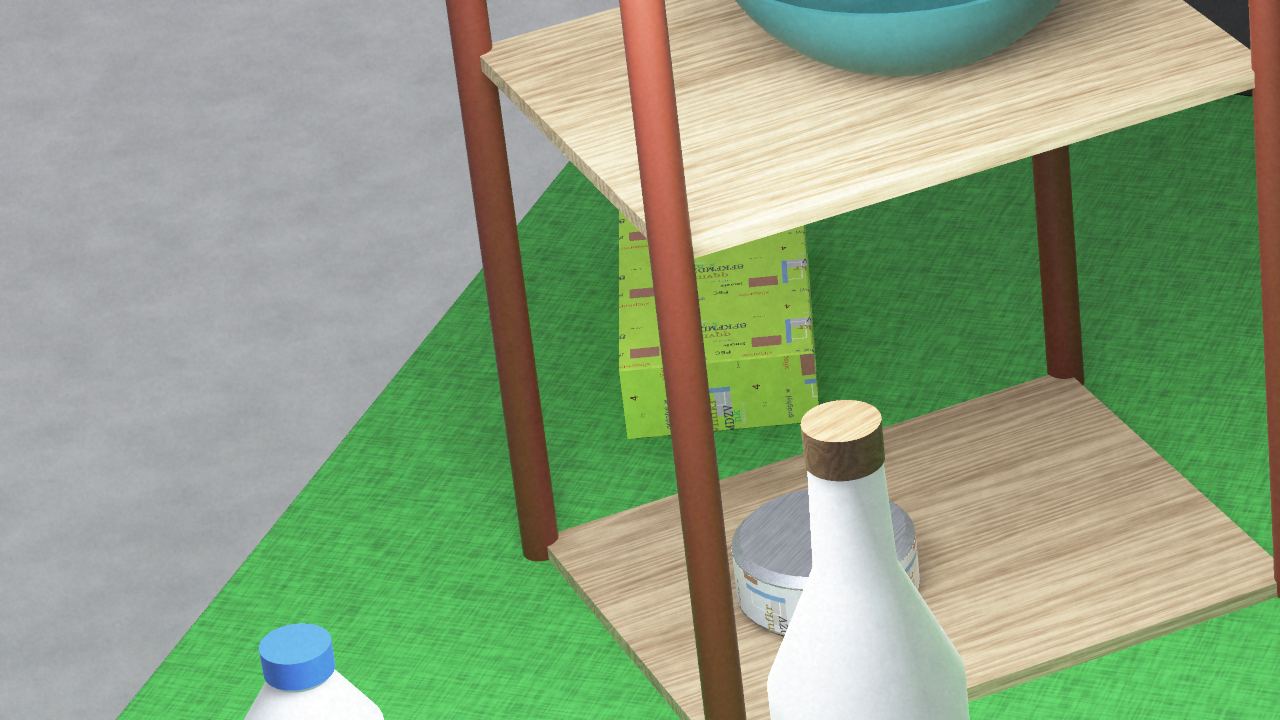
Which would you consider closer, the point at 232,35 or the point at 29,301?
the point at 29,301

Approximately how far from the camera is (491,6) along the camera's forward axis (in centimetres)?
428.7

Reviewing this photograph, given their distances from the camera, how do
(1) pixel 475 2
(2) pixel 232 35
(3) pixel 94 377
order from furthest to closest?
(2) pixel 232 35 → (3) pixel 94 377 → (1) pixel 475 2

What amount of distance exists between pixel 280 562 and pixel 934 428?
32.5 cm

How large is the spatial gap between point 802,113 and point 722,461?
32.0 cm

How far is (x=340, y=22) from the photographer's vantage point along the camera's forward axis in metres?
4.292

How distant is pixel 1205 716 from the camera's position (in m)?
2.060

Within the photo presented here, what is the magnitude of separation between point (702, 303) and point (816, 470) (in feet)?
2.050

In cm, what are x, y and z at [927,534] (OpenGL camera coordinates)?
(13.5, -8.2, -219.8)

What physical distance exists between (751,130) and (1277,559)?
330 mm

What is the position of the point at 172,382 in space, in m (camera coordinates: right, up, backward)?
(-0.376, -0.018, -3.746)

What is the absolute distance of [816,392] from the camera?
2.303 meters

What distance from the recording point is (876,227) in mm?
2478

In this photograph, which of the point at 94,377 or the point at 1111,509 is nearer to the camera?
the point at 1111,509

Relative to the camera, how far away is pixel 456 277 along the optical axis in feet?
12.624

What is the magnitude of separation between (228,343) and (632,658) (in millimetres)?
1687

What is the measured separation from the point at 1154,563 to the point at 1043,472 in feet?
0.324

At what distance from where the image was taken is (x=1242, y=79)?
2.000 m

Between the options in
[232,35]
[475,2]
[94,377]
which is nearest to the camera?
[475,2]

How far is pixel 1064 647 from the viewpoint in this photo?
2104 mm

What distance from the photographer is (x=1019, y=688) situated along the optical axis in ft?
6.869

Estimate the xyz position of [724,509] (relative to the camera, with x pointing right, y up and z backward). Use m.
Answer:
(0.041, -0.072, -2.236)
